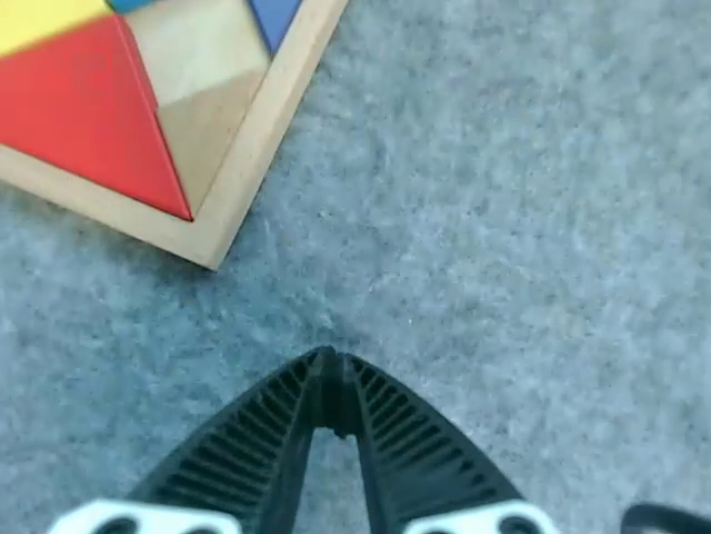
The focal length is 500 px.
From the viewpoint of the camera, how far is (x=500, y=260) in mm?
141

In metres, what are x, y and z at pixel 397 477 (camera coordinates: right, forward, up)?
(0.005, 0.084, -0.035)

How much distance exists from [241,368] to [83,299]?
0.050 meters

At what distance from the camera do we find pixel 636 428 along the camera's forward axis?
13.3 centimetres

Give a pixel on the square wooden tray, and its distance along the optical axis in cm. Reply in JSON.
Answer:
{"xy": [268, 124], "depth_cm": 14.1}

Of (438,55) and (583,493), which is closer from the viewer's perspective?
(583,493)

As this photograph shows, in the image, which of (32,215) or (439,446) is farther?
(32,215)

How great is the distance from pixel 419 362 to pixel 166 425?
7.1cm

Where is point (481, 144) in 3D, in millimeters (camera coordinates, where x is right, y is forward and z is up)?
(33, 147, 36)

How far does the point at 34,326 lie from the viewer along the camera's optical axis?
0.466 ft

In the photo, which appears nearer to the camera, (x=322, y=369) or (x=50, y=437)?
(x=322, y=369)

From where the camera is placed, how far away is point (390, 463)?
0.287ft

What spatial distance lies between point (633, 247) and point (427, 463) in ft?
0.302

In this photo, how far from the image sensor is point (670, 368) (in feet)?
0.443

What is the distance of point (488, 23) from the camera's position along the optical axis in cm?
15.3

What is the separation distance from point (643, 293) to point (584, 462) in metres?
0.048

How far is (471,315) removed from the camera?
139 mm

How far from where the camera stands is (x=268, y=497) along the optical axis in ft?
0.263
